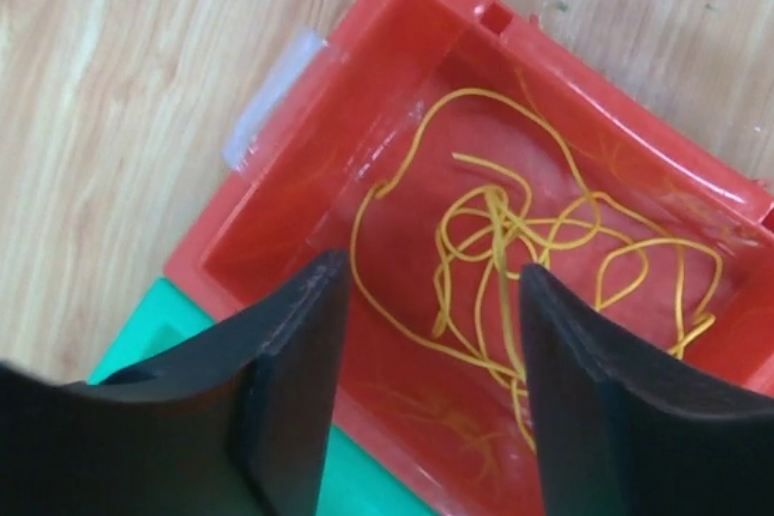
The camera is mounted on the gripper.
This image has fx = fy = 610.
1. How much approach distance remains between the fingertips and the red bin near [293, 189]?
about 4.2 cm
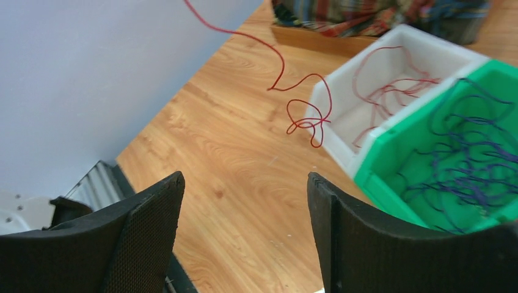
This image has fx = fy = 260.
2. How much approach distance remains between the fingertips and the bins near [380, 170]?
about 8.8 cm
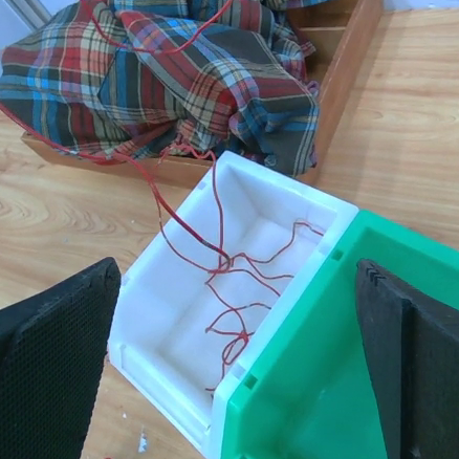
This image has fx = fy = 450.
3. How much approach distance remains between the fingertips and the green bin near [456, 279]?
about 5.4 cm
